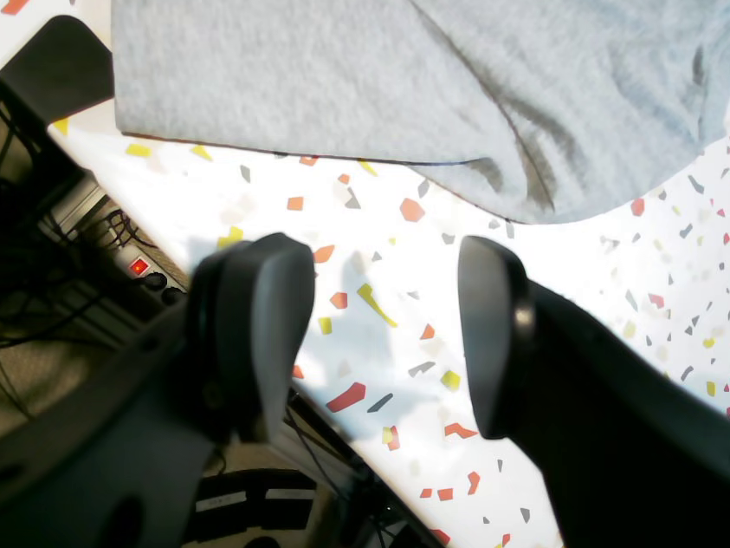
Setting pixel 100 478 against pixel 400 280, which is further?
pixel 400 280

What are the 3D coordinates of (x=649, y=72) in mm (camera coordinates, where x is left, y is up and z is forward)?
(-189, 134, 314)

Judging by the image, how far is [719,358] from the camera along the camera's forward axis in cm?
35.4

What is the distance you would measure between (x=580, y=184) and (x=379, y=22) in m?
0.153

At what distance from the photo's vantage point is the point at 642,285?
1.062 ft

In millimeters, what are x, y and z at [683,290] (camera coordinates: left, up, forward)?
(-230, -12, 339)

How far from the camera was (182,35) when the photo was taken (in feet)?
0.669

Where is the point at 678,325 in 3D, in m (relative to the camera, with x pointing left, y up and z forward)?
(-0.226, -0.037, 0.337)

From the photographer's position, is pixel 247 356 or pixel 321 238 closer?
pixel 247 356

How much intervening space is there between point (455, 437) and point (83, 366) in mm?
839

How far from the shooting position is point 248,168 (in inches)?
8.98

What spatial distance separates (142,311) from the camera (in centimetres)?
91.0

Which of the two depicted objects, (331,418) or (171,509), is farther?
(331,418)

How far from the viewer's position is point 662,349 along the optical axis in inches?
13.06

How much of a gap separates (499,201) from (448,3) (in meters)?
0.113

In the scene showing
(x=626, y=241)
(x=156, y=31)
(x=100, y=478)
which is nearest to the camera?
(x=100, y=478)

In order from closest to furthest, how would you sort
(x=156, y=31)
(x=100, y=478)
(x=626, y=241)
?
1. (x=100, y=478)
2. (x=156, y=31)
3. (x=626, y=241)

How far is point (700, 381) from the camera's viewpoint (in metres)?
0.346

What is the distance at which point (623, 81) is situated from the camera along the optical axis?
0.306 metres

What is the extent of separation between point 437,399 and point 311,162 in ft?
0.482

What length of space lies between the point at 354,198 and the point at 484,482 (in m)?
0.182

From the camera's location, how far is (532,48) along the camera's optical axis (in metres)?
0.280

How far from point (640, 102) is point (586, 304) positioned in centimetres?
13.8
